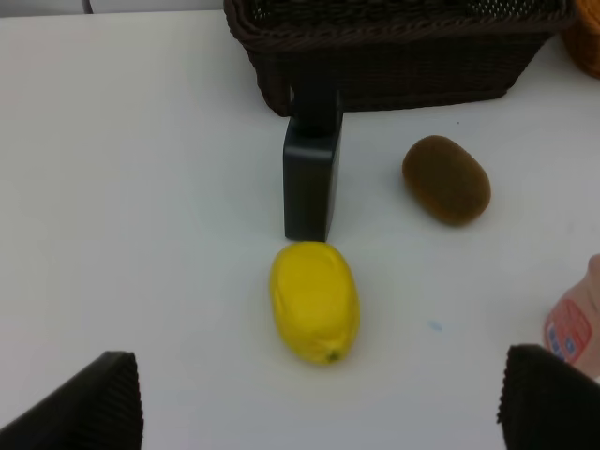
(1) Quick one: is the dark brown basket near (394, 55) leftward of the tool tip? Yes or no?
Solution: no
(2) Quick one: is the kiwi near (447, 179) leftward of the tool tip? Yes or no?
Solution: no
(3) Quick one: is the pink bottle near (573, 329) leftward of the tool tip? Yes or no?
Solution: no
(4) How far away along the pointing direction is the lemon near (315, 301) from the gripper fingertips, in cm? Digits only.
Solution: 21.4
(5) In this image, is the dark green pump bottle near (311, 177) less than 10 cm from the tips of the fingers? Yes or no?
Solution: no
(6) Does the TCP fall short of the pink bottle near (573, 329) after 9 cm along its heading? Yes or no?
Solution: yes
